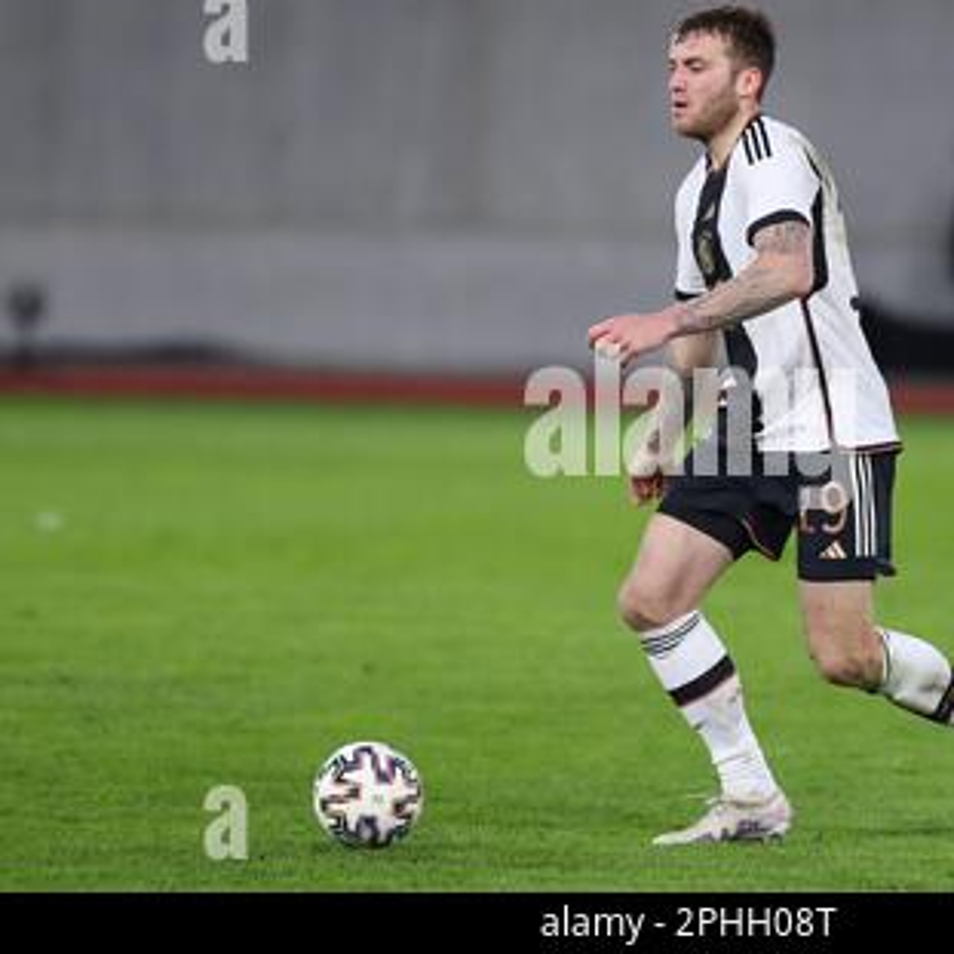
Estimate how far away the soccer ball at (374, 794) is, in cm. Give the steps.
Edge pixels: (311, 794), (423, 794)
Actual size ≈ 31.2 cm
Size in pixels = 423 − 311 = 112 px
Focal length ≈ 6680 px
Distance = focal length × actual size / size in pixels = 6680 × 31.2 / 112 = 1860.9 cm
